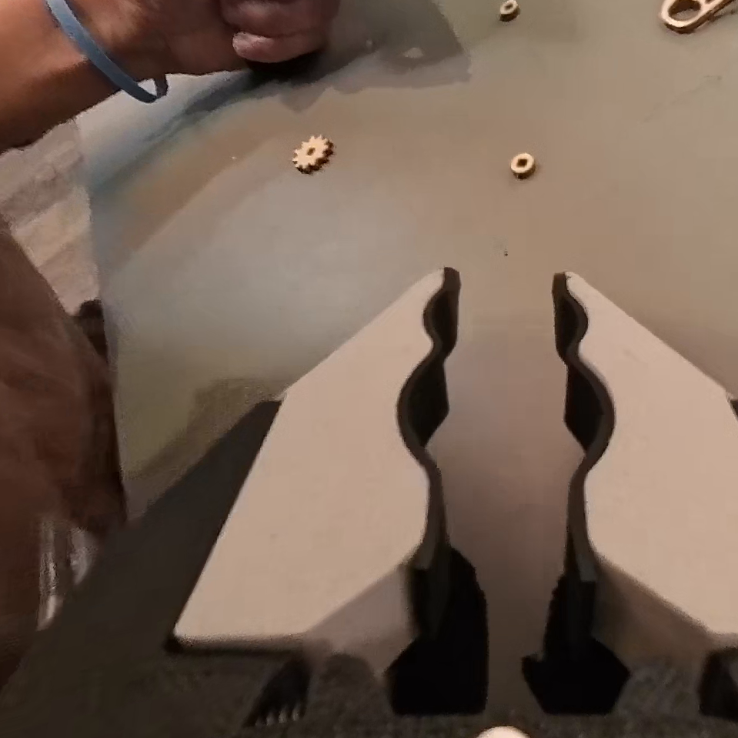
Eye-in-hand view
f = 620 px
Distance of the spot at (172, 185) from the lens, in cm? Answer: 36.0
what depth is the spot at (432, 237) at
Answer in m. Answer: 0.235
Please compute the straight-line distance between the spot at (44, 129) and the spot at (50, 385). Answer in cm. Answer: 18.0
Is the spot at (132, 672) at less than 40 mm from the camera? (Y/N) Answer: N
